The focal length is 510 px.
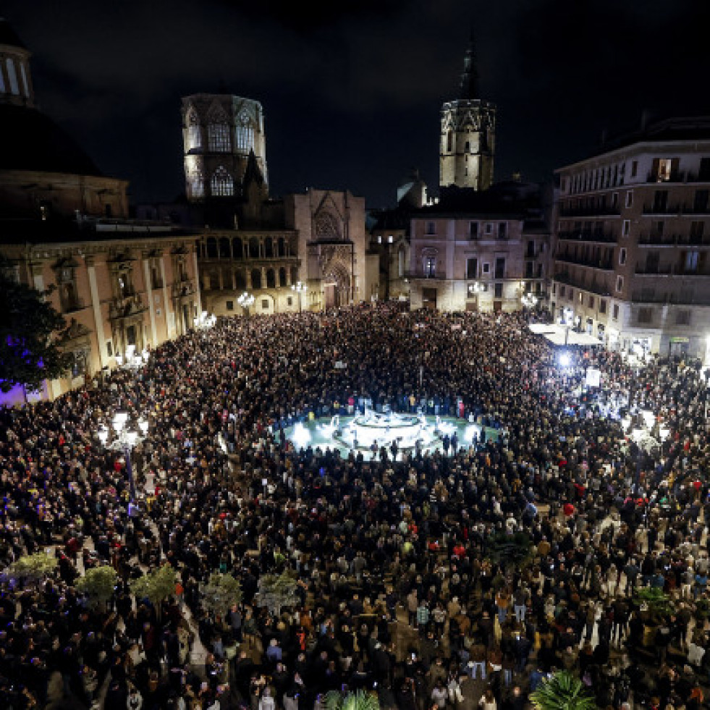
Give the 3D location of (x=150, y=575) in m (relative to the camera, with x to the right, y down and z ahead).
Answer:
(-4.10, 4.43, 10.25)

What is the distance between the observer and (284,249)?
4784 centimetres

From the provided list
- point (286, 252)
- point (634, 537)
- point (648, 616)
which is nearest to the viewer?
point (648, 616)

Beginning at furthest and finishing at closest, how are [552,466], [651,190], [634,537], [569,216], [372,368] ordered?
[569,216] > [651,190] > [372,368] > [552,466] > [634,537]

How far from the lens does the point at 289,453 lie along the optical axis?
16.7m

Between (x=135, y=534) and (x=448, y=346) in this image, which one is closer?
(x=135, y=534)

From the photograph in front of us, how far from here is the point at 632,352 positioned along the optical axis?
2753 cm

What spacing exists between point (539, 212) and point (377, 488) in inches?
1629

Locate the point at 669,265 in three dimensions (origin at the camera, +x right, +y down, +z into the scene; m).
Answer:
(18.58, -5.31, 30.19)

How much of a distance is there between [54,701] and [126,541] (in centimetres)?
387

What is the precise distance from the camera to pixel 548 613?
31.7 feet

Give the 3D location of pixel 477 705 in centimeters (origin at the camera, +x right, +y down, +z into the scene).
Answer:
(211, 604, 880)

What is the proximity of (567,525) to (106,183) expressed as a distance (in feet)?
113

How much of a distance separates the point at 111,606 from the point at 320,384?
43.1 feet

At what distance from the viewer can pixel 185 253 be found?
37.7 meters

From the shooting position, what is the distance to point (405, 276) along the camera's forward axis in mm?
47906

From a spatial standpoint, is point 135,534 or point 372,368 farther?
point 372,368

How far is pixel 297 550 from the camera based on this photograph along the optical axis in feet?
40.7

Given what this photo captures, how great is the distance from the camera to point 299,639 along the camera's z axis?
9117 millimetres

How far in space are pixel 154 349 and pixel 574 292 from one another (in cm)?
3052

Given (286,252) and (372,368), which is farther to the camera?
(286,252)

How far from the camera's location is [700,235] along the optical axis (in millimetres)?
29281

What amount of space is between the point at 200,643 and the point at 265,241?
39.8 m
